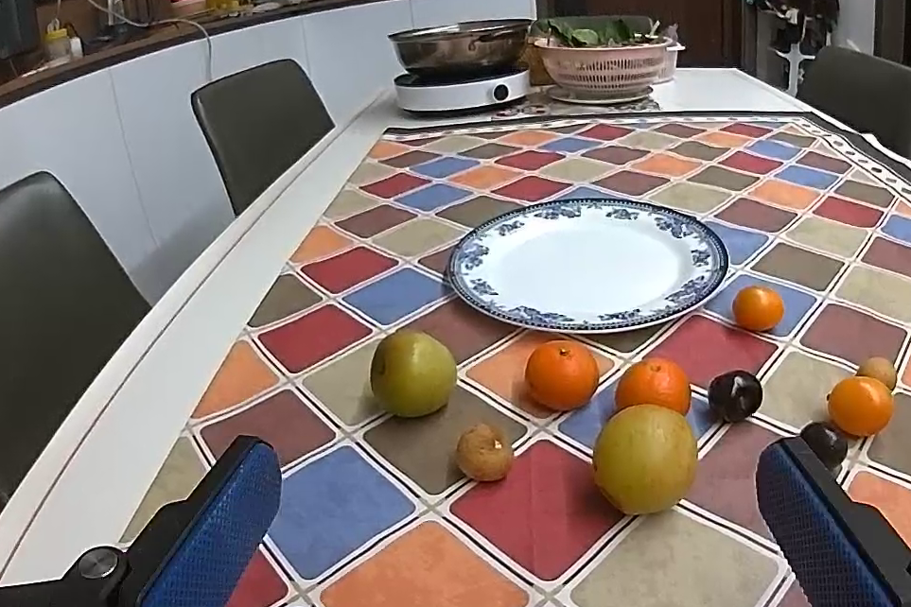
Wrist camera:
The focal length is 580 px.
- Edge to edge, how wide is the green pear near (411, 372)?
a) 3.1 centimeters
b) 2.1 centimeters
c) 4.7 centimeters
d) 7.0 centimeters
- c
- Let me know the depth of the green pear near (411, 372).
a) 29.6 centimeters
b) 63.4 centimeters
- a
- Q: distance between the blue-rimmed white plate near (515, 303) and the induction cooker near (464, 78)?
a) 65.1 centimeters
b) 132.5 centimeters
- a
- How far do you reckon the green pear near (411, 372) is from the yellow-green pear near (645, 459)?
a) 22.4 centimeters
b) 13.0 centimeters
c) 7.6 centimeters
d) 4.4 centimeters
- b
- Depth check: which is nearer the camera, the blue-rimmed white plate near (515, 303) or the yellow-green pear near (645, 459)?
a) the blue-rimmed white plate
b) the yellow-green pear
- b
